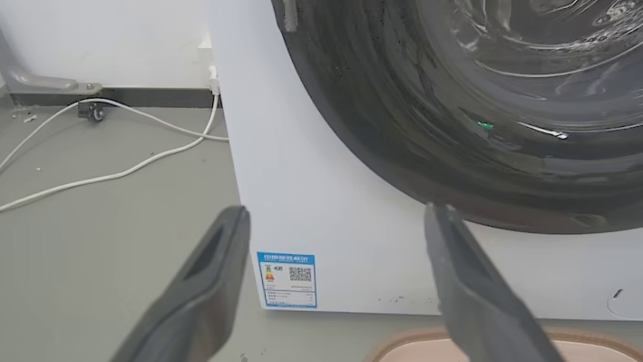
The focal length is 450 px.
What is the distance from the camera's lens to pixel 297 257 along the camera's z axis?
1.722ft

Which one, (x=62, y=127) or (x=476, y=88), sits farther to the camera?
(x=62, y=127)

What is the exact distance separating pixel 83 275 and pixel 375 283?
1.570 ft

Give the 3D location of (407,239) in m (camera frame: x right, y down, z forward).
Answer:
(0.096, 0.064, 0.490)

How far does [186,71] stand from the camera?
1.078 metres

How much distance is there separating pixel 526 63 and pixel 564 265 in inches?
10.27

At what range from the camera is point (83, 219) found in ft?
2.720

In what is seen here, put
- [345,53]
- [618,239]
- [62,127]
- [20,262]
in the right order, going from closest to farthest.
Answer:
[345,53], [618,239], [20,262], [62,127]

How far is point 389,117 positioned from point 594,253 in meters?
0.315

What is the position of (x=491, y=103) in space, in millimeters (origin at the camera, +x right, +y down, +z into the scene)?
(142, -65, 367)

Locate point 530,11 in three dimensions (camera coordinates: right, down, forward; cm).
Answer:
(17.6, -14.3, 36.4)

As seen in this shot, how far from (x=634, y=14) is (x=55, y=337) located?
78.2 centimetres

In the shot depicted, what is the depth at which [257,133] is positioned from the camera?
413 millimetres

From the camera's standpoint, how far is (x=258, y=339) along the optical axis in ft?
1.988

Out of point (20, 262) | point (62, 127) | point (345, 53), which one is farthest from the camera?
point (62, 127)

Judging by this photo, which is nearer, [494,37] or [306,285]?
[494,37]

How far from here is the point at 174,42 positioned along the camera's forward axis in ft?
3.375

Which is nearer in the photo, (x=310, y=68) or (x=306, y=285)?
(x=310, y=68)

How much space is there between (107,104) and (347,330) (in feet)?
2.924

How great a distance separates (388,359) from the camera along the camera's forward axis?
42.5 cm

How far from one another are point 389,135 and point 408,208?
116 millimetres

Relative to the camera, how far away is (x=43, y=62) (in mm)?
1086

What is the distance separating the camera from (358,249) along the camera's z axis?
0.508 m
